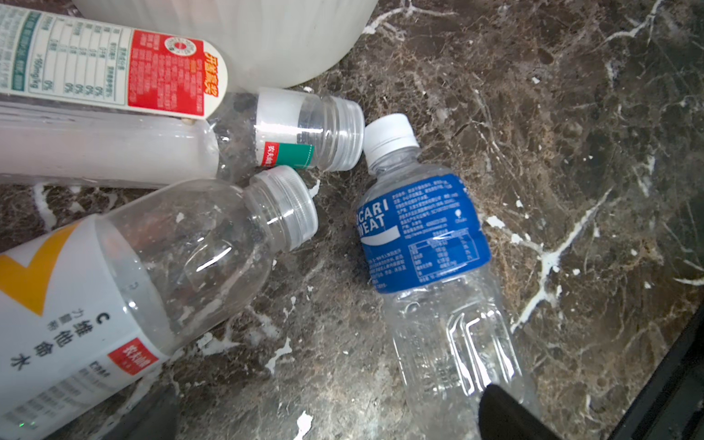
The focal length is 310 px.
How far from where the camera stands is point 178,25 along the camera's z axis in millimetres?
141

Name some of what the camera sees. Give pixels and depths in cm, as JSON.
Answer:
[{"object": "yellow-marked bottle", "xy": [38, 312], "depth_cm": 9.0}, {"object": "green-and-white-labelled bottle", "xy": [299, 127], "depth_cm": 16.3}, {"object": "red-and-white-labelled bottle", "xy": [61, 65], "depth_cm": 10.8}]

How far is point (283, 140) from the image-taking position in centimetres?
16.0

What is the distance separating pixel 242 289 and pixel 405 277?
7.8cm

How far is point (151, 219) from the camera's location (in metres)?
0.117

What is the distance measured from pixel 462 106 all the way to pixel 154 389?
275 millimetres

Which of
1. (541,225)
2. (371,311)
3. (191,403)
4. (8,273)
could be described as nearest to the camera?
(8,273)

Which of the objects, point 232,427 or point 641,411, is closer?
point 232,427

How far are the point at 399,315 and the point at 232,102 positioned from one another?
127mm

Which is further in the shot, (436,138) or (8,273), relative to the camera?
(436,138)

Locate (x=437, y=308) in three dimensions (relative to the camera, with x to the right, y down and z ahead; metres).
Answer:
(0.039, 0.039, 0.148)

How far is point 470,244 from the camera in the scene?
6.03 inches

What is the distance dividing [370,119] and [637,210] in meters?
0.253

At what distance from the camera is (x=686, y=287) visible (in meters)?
0.290

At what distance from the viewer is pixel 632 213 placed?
0.953 ft

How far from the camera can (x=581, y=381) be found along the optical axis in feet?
0.770

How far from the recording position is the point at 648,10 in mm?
370

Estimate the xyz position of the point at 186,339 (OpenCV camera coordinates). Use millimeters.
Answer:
(-70, 47, 123)
